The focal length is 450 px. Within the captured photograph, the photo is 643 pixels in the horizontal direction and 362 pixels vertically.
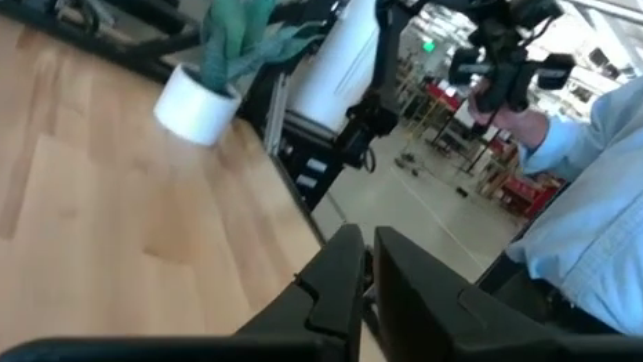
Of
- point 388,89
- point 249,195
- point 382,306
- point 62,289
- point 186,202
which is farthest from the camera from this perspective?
point 388,89

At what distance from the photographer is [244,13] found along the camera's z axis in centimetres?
55.5

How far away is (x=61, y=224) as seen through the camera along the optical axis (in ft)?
1.080

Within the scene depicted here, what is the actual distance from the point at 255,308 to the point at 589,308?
49.4cm

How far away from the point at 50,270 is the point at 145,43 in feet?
1.610

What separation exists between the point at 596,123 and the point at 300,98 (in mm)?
3379

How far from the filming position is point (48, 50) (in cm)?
56.3

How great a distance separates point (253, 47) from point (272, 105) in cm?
19.8

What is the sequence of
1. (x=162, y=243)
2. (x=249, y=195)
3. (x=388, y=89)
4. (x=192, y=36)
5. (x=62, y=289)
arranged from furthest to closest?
1. (x=388, y=89)
2. (x=192, y=36)
3. (x=249, y=195)
4. (x=162, y=243)
5. (x=62, y=289)

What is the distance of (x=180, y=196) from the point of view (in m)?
0.462

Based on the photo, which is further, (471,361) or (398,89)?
(398,89)

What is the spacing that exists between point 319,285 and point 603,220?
68.8cm

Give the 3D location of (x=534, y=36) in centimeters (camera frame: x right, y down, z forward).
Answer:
(37.4, -25.3, 76.6)

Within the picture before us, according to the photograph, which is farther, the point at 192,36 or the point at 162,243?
the point at 192,36

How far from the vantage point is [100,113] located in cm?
50.5

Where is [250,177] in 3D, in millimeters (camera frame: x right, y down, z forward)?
(-96, -5, 609)

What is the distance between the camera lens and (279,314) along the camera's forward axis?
0.211 feet

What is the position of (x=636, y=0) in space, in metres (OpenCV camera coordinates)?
(2.803, -1.599, 3.833)

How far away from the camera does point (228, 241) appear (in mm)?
446

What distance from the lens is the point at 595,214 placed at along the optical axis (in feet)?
2.101

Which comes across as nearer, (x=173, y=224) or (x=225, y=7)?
(x=173, y=224)

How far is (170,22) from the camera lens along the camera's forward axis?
94.8 centimetres

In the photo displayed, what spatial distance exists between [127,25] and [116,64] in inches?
8.92
